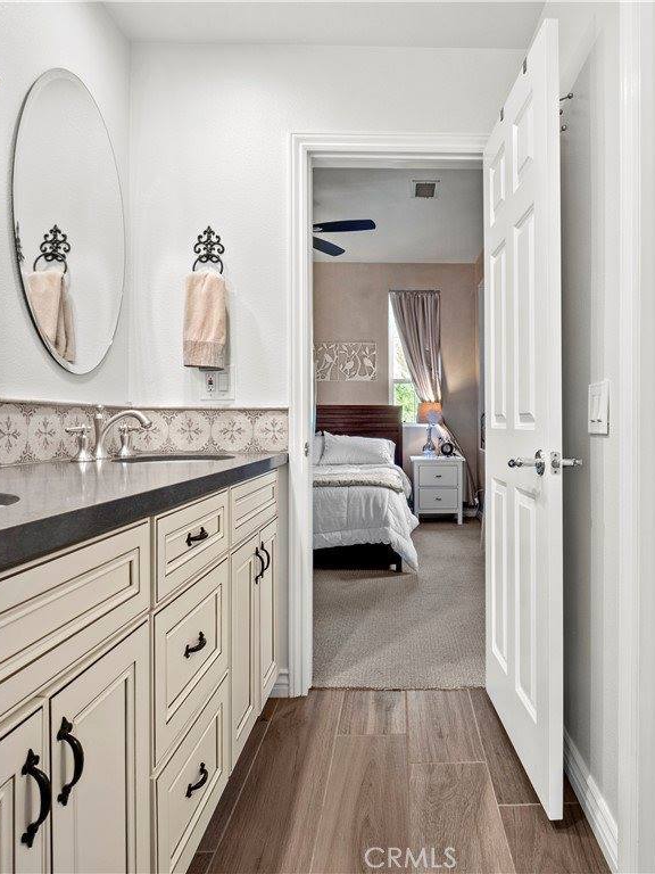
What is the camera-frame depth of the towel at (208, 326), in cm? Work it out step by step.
Edges: (208, 270), (204, 370)
Real span parallel to the image plane ~ 35.6 cm
Span in pixels = sqrt((208 - 204)**2 + (370 - 270)**2) = 100 px
Focal length ~ 540 px
Distance = focal length * real span / span in pixels = 540 * 35.6 / 100 = 192.2 cm
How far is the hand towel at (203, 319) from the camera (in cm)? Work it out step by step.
Edges: (206, 270), (205, 369)
Real span parallel to the image plane ~ 35.4 cm
Span in pixels = sqrt((206 - 205)**2 + (369 - 270)**2) = 99 px
Distance = focal length * real span / span in pixels = 540 * 35.4 / 99 = 193.1 cm
